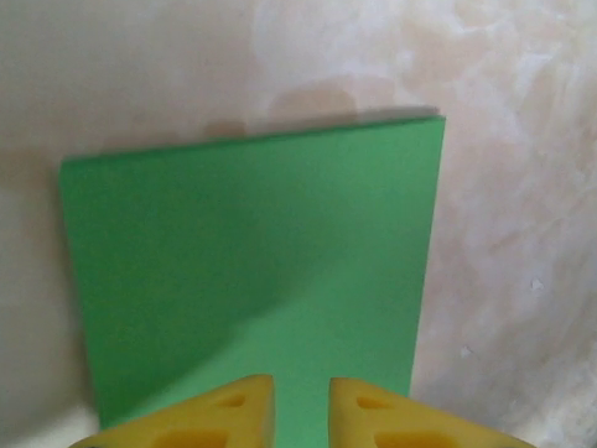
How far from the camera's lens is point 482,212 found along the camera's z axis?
166mm

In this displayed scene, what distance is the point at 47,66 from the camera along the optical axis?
7.2 centimetres

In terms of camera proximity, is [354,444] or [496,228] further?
[496,228]

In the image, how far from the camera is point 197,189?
92 millimetres

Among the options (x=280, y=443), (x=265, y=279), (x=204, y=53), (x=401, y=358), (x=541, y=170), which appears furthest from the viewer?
(x=541, y=170)

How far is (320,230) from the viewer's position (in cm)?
11.6

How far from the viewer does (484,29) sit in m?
0.134

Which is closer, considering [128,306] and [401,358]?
[128,306]

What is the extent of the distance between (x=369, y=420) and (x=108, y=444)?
37 mm

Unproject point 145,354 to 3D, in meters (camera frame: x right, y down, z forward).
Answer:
(-0.030, 0.026, 0.096)

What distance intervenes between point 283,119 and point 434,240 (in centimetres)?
7.4

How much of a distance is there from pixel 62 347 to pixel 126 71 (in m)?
0.050

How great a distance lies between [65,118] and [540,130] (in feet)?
0.520

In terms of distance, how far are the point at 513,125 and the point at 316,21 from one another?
92 mm

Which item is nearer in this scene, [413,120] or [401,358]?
[413,120]

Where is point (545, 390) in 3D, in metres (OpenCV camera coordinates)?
(0.141, 0.095, 0.277)

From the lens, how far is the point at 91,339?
0.288ft

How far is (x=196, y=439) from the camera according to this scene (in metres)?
0.072

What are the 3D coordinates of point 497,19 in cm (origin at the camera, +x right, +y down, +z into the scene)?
(5.6, -5.8, 13.6)

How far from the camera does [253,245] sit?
104mm

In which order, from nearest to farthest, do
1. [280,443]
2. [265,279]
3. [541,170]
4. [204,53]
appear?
[204,53] < [265,279] < [280,443] < [541,170]

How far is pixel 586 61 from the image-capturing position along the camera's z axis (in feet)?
0.586

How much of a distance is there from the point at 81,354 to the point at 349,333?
7.2 centimetres
